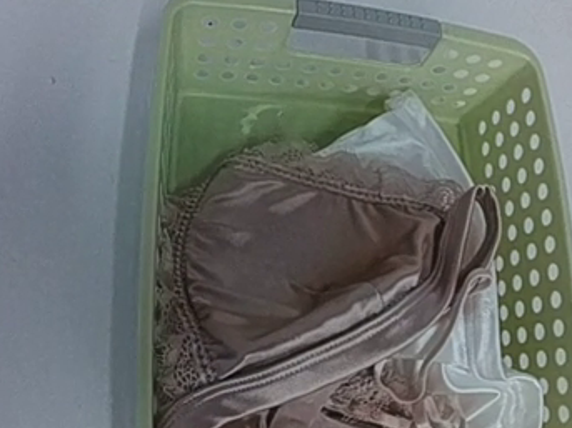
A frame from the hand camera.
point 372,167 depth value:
301 mm.
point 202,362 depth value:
214 mm.
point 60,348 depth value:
276 mm.
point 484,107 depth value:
340 mm.
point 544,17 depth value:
429 mm.
